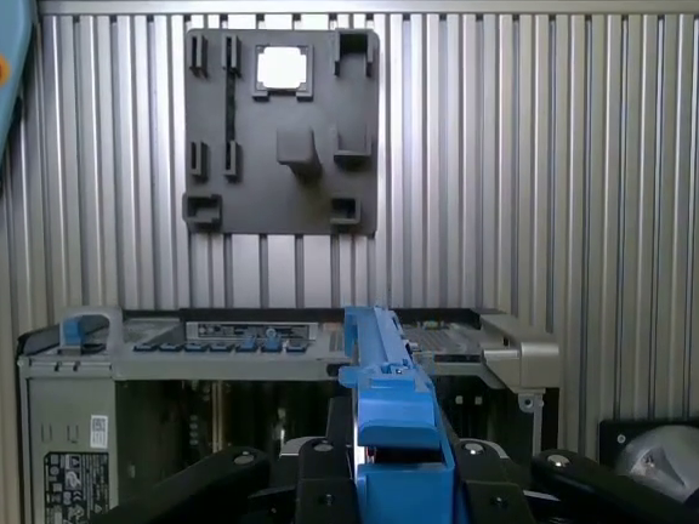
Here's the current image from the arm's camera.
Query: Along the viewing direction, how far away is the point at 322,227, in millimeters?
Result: 521
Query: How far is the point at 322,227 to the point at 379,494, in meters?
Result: 0.425
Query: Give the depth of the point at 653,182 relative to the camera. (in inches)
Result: 21.1
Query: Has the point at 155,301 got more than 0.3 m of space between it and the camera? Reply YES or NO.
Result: YES.
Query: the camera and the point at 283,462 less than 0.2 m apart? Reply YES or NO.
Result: YES.
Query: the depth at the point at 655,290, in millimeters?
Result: 540
